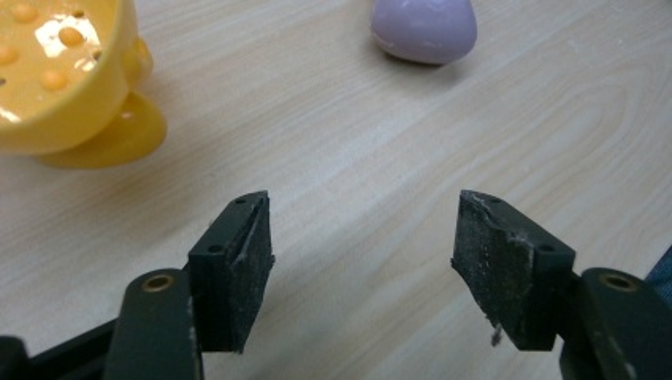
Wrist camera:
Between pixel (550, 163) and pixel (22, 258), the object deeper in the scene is pixel (550, 163).
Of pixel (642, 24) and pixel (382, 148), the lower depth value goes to pixel (382, 148).
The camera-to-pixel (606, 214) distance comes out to 6 in.
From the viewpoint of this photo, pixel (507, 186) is 6 in away.
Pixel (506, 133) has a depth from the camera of 6 in.
